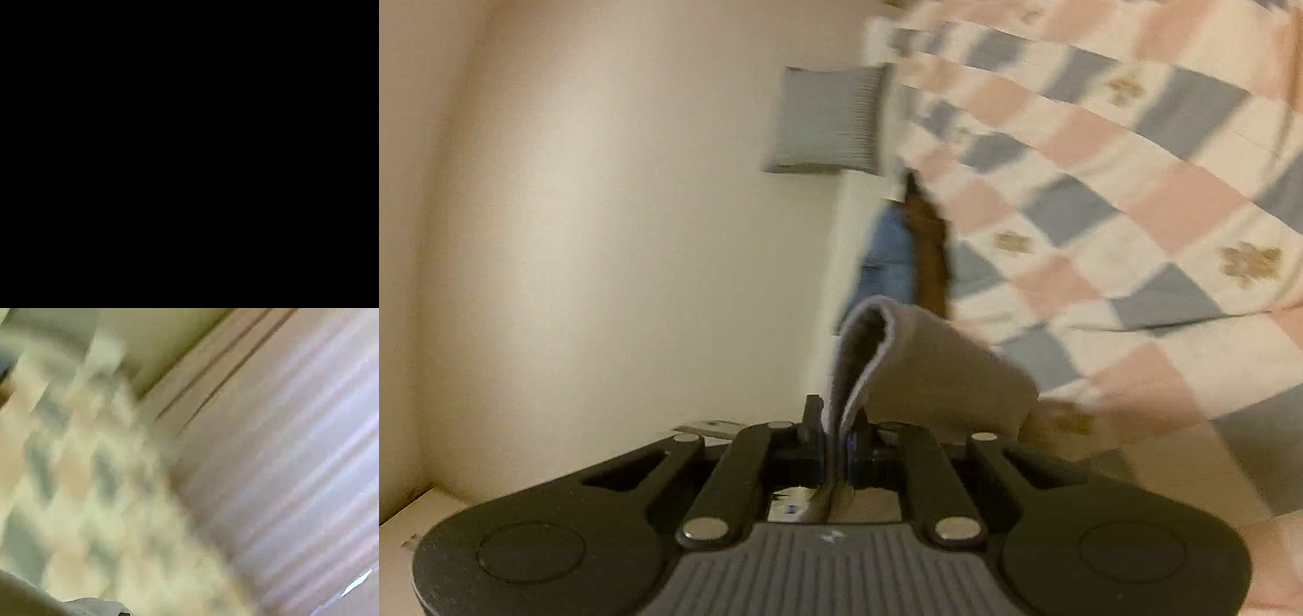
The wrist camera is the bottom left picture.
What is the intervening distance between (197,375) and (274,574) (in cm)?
114.0

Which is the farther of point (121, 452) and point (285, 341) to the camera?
point (285, 341)

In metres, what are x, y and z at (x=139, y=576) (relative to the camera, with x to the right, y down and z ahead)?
(-0.126, 0.294, 1.023)

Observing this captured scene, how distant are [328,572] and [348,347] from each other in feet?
3.679

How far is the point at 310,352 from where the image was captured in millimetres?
2041

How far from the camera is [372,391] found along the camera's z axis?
188.2cm

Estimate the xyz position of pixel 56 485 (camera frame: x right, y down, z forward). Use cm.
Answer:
(-32.5, 5.4, 97.4)

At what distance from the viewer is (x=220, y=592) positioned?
1.312 metres

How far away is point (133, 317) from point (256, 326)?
69.4cm

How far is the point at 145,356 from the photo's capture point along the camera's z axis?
7.145ft

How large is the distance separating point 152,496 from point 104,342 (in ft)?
2.468

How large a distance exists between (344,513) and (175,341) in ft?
4.150

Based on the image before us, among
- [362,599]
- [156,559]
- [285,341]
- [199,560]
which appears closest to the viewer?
[156,559]

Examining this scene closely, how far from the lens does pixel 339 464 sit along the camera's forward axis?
75.36 inches

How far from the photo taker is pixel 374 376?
6.190 feet

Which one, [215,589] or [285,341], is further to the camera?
[285,341]

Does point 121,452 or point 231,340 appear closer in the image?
point 121,452

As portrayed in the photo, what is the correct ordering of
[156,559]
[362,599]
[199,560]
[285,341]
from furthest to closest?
[285,341]
[362,599]
[199,560]
[156,559]

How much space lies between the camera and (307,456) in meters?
1.990

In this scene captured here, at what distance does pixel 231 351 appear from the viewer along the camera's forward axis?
2.214 m

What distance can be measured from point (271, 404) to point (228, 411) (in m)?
0.241

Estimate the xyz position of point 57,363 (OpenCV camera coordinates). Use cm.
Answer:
(-45.6, -36.3, 139.1)

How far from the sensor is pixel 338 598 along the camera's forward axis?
1814 millimetres
